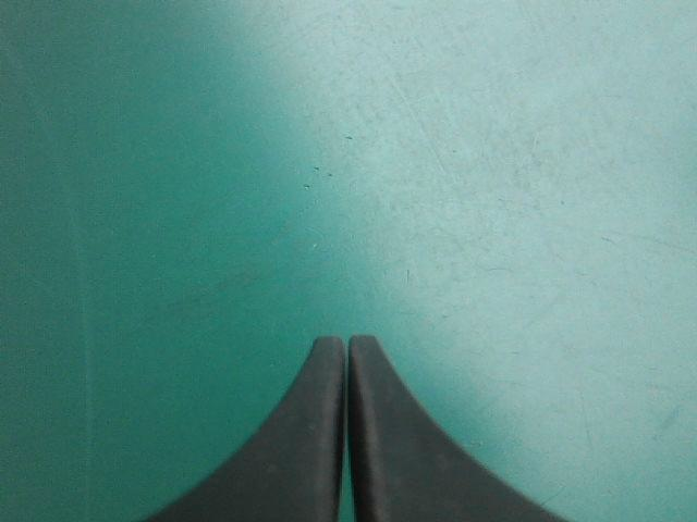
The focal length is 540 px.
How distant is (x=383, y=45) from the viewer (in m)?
0.366

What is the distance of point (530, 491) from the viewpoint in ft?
0.921

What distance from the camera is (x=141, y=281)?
1.173 feet

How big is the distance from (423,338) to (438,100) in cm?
15.2

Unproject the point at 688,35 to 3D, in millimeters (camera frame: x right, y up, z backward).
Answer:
(206, 119, -325)

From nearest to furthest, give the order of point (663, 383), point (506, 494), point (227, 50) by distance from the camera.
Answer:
1. point (506, 494)
2. point (663, 383)
3. point (227, 50)

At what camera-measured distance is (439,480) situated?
66mm

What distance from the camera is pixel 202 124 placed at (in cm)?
37.9

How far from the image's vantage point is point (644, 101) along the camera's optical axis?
1.053ft

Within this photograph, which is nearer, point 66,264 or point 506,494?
point 506,494

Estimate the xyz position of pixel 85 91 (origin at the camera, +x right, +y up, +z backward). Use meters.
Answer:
(-0.193, 0.107, -0.406)

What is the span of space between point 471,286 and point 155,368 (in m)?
0.201

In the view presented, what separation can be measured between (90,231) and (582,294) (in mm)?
318

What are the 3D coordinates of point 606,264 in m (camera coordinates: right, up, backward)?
(0.146, -0.017, -0.302)

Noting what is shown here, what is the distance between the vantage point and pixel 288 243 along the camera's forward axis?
34.4 cm

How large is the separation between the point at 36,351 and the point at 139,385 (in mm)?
81

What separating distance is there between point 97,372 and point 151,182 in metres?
0.130

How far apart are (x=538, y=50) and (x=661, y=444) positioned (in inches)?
9.27

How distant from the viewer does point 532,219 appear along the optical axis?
0.317 metres

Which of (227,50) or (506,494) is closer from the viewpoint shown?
(506,494)

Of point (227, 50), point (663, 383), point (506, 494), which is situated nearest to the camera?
point (506, 494)

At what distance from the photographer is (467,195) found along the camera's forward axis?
32.8cm
